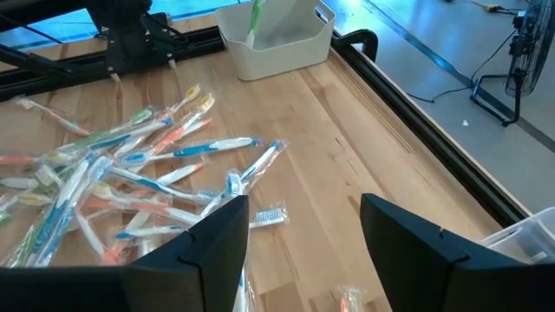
What lateral correction lines the TCP up with the toothbrush at [140, 159]? Answer in mm. Roughly is fine.
Answer: 198 millimetres left
Along the approach direction, how far is the toothbrush at [140, 159] past the fingertips? Answer in mm. Roughly is fine.
Answer: Around 245 millimetres
